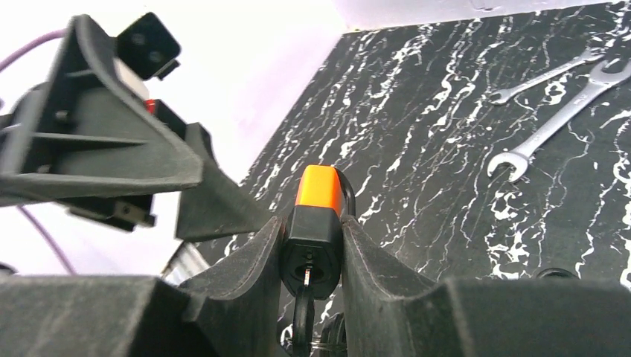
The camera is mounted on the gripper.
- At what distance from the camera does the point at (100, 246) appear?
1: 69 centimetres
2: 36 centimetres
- 1
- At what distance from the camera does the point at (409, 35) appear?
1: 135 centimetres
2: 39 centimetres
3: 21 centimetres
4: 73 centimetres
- 4
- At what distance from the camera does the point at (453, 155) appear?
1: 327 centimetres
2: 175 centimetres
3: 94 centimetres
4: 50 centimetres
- 4
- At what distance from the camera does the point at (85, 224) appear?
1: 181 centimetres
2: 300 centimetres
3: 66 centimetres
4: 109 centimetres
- 3
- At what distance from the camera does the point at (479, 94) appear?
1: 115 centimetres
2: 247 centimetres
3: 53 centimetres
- 3
